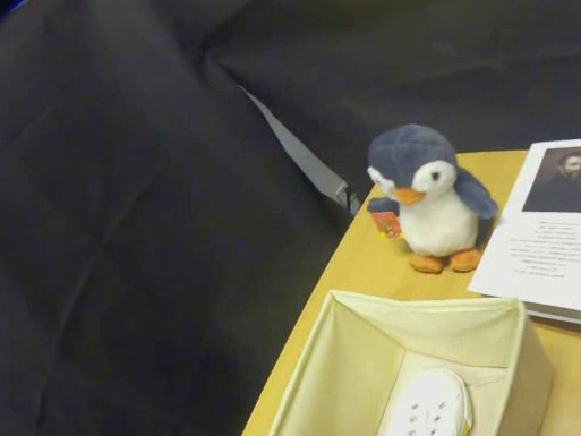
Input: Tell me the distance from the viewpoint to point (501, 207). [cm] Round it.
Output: Approximately 52 cm.
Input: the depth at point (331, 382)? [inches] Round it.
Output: Approximately 13 in.
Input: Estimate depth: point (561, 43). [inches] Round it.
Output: Approximately 16 in.
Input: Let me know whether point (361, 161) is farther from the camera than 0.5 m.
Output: Yes.
